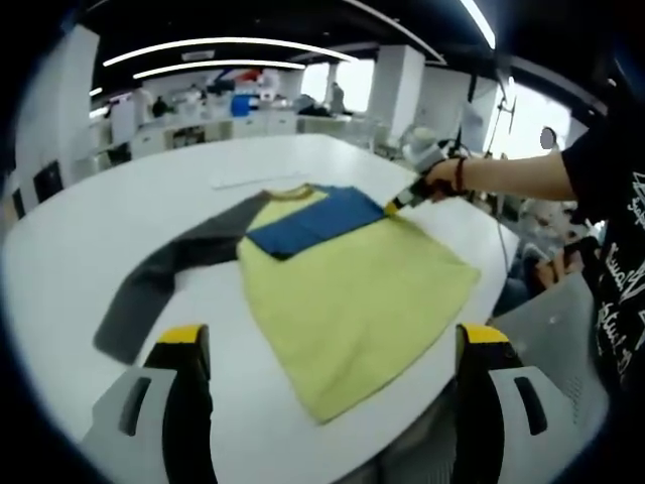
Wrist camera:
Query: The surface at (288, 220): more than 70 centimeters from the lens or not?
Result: No
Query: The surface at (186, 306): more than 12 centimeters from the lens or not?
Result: Yes
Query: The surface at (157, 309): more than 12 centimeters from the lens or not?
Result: Yes
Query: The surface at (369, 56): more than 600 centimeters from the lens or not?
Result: No
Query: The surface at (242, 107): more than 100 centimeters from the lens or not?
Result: Yes
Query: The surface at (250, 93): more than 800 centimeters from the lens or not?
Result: No
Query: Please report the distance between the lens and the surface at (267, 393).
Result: 15.6 centimeters
